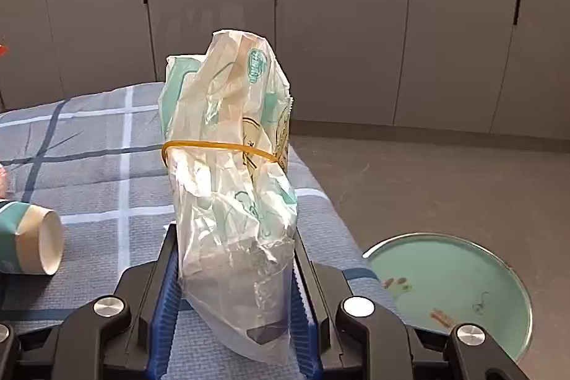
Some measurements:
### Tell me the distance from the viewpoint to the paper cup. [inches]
9.3 inches.

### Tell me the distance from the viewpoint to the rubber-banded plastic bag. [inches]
5.3 inches.

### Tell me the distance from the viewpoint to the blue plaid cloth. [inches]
17.7 inches.

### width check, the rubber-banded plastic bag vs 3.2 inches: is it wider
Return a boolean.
False

